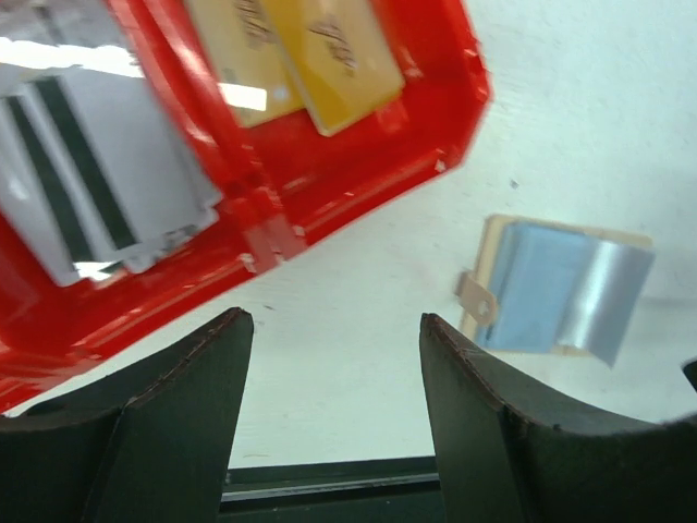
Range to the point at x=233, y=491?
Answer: 331 millimetres
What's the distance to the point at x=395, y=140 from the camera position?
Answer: 280 millimetres
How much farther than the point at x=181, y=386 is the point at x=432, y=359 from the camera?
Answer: 34 millimetres
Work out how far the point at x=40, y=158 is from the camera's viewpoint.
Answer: 222 millimetres
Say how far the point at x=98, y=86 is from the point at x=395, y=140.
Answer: 158 millimetres
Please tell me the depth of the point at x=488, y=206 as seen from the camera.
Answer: 328 millimetres
